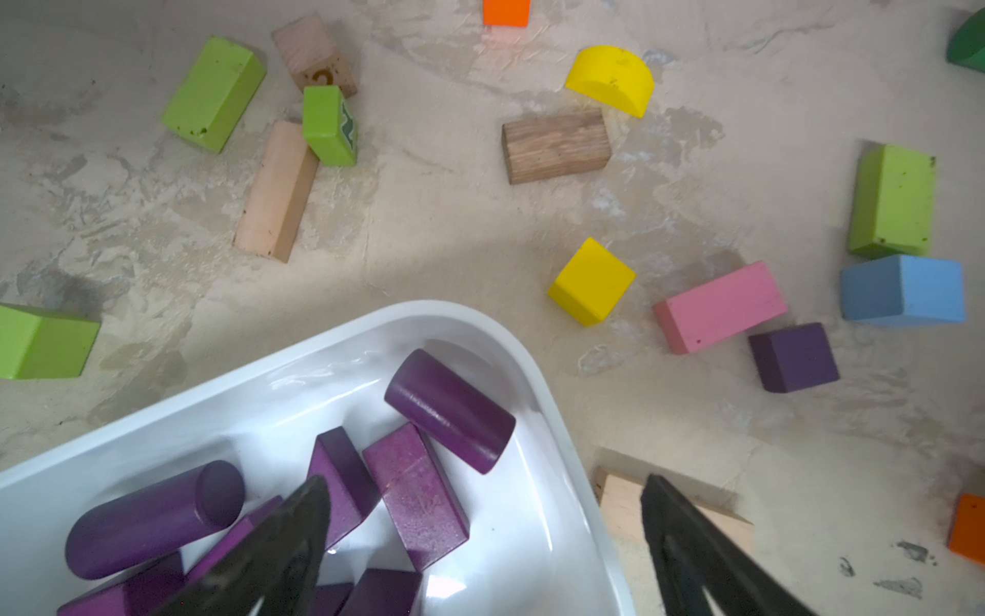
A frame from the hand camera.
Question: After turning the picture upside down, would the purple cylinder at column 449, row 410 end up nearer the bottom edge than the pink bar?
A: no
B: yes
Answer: A

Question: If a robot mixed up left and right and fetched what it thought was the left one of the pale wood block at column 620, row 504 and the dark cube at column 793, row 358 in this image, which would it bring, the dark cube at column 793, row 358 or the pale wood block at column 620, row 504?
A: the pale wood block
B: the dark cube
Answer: B

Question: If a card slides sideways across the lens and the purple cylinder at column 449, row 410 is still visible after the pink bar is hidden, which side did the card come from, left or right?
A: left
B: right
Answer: B

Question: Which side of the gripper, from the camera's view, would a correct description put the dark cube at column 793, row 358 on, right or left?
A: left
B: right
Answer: B

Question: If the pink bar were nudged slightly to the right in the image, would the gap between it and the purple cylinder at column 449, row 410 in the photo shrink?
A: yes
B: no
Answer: B

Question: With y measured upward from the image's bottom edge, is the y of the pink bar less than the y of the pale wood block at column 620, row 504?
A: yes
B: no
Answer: B

